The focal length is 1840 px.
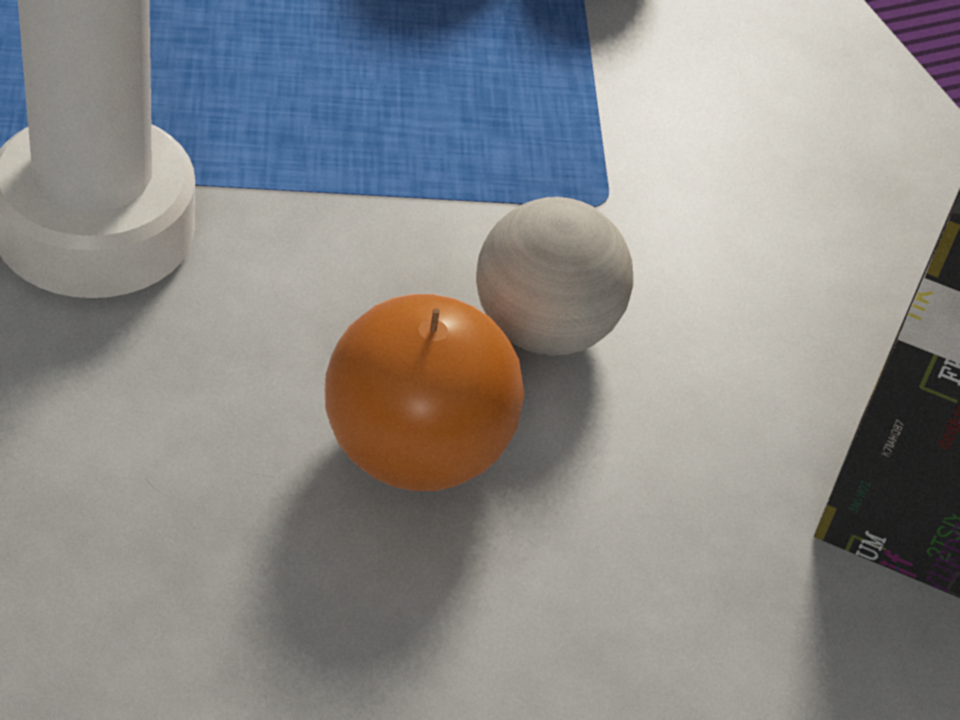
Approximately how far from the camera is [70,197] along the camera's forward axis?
71.7cm

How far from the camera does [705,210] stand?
2.692ft

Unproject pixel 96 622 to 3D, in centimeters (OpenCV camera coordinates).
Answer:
(-13.4, 9.2, 64.0)

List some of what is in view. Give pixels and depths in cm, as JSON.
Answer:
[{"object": "ball", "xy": [555, 276], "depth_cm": 70.4}]

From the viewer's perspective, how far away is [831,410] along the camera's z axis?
2.457ft

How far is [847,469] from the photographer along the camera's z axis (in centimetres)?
67.1

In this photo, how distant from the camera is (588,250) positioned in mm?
708

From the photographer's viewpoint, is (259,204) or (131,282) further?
(259,204)

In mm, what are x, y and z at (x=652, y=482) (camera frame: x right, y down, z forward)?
(67, 48, 712)

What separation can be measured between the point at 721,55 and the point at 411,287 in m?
0.229

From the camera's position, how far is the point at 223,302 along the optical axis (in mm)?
748

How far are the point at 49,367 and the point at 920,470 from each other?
332 millimetres

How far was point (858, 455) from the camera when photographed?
664 mm

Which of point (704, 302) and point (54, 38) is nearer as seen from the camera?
point (54, 38)

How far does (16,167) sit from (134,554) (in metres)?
0.175

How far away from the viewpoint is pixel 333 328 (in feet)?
2.447

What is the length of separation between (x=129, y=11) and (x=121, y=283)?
0.394 feet

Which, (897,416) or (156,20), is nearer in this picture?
(897,416)
